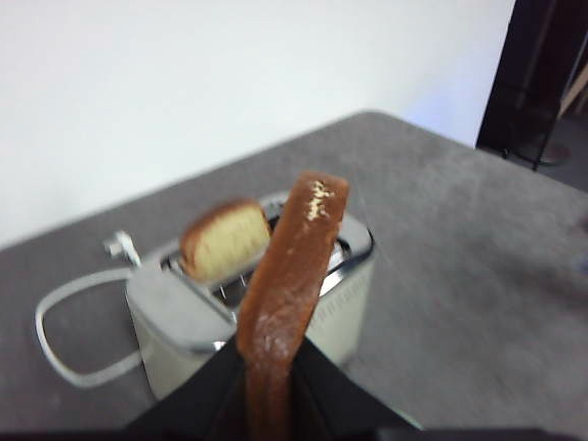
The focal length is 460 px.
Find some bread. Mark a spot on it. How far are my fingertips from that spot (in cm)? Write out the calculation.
Where the fingertips would meet: pixel (267, 340), depth ≈ 13.3 cm
Bread: pixel (286, 309), depth ≈ 10.4 cm
Ahead = object depth - fingertip depth = 10.4 - 13.3 = -2.9 cm
Right of the fingertips ≈ 0.4 cm
Down from the fingertips ≈ -1.3 cm
Total distance = √(ahead² + right² + down²) = √((-2.9)² + 0.4² + (-1.3)²) = 3.2 cm
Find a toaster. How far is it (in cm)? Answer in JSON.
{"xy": [174, 305], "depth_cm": 42.2}
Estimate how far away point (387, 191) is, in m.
0.908
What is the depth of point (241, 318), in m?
0.107
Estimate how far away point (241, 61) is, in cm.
90.4
